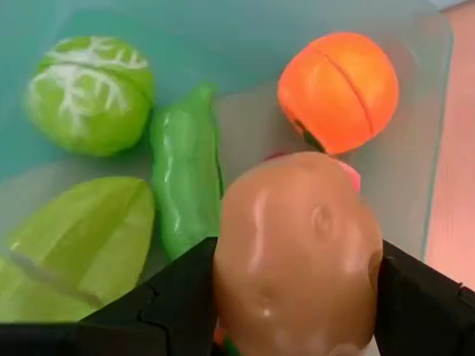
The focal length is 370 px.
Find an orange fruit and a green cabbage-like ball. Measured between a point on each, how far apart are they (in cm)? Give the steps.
Orange fruit: at (339, 89), depth ≈ 15.2 cm
Green cabbage-like ball: at (88, 93), depth ≈ 13.6 cm
Gap across the image ≈ 9.7 cm
Depth gap = 15.2 - 13.6 = 1.6 cm
Distance = √(gap across the image² + depth gap²) = √(9.7² + 1.6²) = 9.8 cm
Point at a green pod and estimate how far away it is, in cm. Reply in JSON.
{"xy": [185, 167], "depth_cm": 14.5}
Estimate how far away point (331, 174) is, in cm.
8.4
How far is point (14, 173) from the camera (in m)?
0.16
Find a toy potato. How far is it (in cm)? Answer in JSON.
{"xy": [298, 265], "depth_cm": 7.7}
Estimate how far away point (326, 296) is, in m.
0.08
